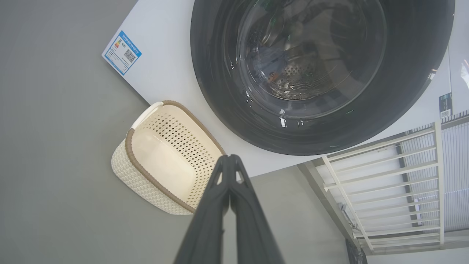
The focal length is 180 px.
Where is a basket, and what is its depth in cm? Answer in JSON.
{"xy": [168, 152], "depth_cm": 55.9}
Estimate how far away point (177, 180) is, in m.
0.547
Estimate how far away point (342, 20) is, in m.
0.328
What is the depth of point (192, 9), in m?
0.358
